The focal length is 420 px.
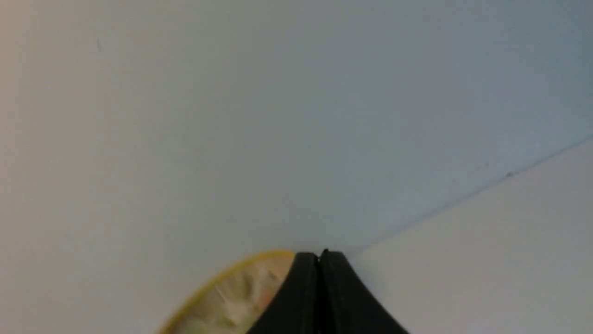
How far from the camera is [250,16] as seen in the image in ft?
1.63

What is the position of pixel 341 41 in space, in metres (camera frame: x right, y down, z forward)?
(0.044, -0.163, 0.515)

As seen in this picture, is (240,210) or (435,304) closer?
(435,304)

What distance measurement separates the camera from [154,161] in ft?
1.88

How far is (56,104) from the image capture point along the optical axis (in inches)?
21.21

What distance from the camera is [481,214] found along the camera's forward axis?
0.55 meters

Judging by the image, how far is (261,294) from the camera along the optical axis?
600 millimetres

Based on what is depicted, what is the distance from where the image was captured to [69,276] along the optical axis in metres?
0.65

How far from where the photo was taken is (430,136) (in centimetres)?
56.1

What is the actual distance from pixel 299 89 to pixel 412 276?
273 millimetres

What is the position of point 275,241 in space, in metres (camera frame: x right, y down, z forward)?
(-0.045, 0.099, 0.624)

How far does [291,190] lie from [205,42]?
0.735 ft

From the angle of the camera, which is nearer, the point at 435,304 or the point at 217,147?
the point at 435,304

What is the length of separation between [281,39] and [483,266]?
1.147 ft

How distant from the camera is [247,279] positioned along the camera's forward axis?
633 millimetres

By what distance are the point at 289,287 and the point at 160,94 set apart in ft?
1.63

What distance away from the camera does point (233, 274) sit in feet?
2.10

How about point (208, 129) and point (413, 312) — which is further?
point (208, 129)

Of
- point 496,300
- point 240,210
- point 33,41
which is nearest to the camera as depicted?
point 496,300

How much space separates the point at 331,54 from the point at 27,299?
1.968 feet

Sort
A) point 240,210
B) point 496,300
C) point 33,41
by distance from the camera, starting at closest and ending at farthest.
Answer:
point 496,300 → point 33,41 → point 240,210

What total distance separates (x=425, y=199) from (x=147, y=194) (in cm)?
39.0

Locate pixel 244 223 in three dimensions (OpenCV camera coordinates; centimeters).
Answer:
(-8.9, 7.2, 61.4)
